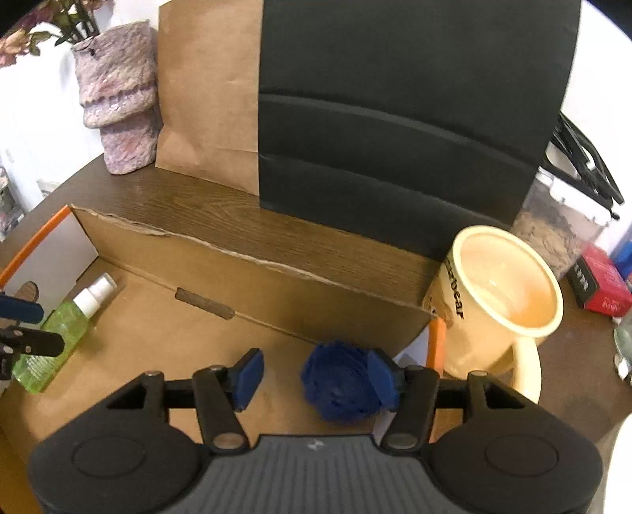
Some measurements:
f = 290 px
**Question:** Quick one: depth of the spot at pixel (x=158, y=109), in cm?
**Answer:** 34.7 cm

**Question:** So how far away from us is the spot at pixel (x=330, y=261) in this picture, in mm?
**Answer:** 272 mm

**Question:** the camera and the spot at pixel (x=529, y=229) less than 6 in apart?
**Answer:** No

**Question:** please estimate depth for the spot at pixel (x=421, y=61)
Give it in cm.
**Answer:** 16.2 cm

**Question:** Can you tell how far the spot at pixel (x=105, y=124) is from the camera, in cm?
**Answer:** 29.1 cm

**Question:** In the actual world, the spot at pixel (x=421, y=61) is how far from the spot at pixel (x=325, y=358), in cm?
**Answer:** 22.7 cm

